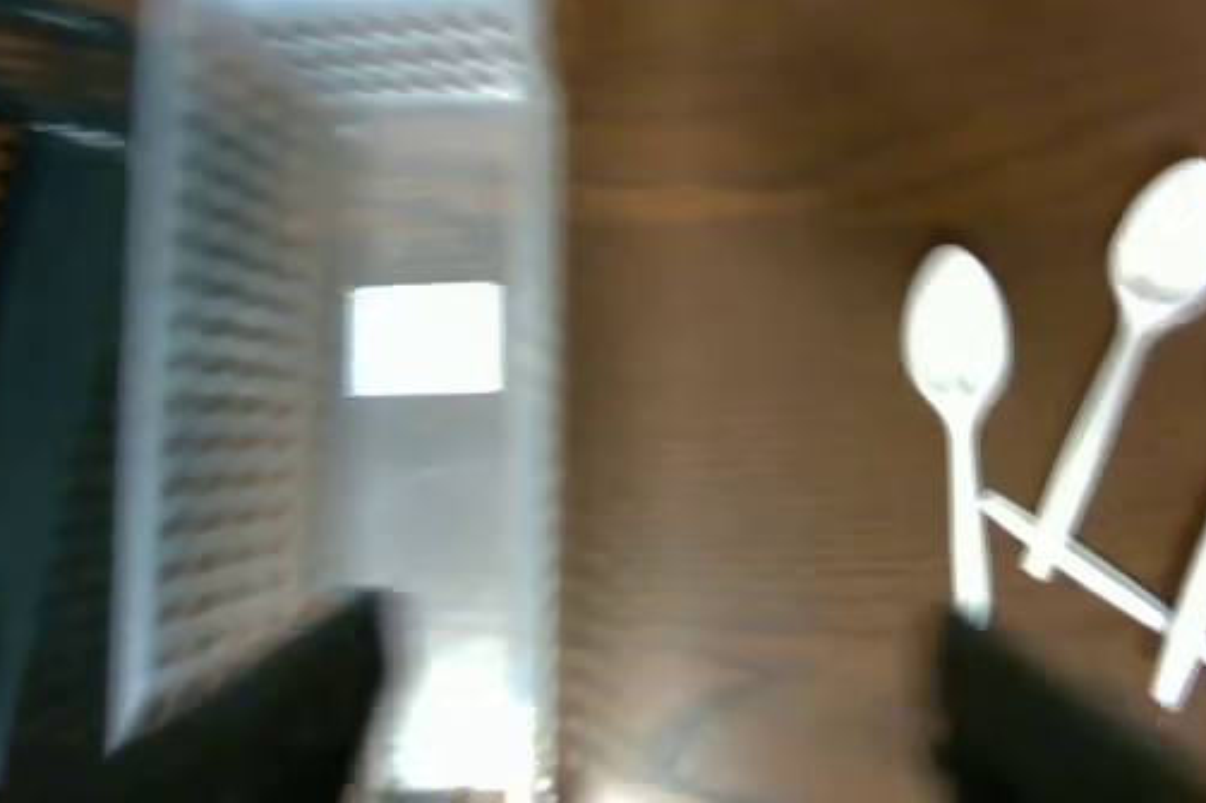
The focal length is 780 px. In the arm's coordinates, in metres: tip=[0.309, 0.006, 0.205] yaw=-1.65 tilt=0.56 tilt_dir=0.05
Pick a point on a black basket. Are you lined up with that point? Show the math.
Black basket: at (8, 56)
Going straight down, the gripper lands at: (697, 523)
Error right in the image ~ -0.254 m
Error up in the image ~ 0.169 m
Image right, in the arm's axes = (cos(yaw), sin(yaw)) = (cos(-1.65), sin(-1.65)) = (-0.079, -0.997)
Image up, in the arm's axes = (-sin(yaw), cos(yaw)) = (0.997, -0.079)
Move = error right * image right + error up * image up = -0.254 * (-0.079, -0.997) + 0.169 * (0.997, -0.079) = (0.189, 0.240) m
New position = tip + move = (0.309, 0.006) + (0.189, 0.240) = (0.498, 0.246) m
Distance to move = sqrt(0.189**2 + 0.240**2) = 0.305 m
Lined up (within 0.02 m)? 0.305 >= 0.02, so no
